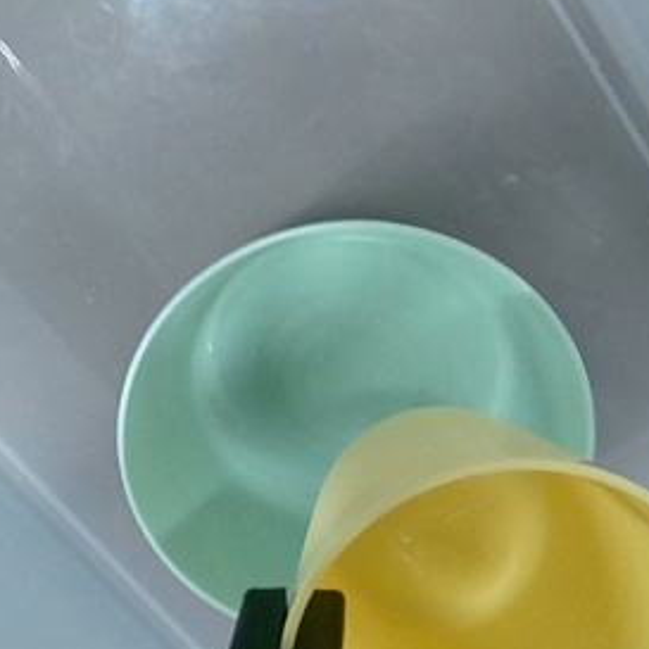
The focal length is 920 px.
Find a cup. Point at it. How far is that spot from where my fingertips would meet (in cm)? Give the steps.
Where the fingertips would meet: at (291, 644), depth ≈ 16.4 cm
Cup: at (334, 326), depth ≈ 26.8 cm
Ahead = object depth − fingertip depth = 26.8 − 16.4 = 10.4 cm
Right of the fingertips ≈ 0.6 cm
Down from the fingertips ≈ -5.3 cm
Distance = √(ahead² + right² + down²) = √(10.4² + 0.6² + (-5.3)²) = 11.7 cm
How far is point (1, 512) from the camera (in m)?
0.274
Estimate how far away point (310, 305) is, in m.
0.265
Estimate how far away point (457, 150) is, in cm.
25.3
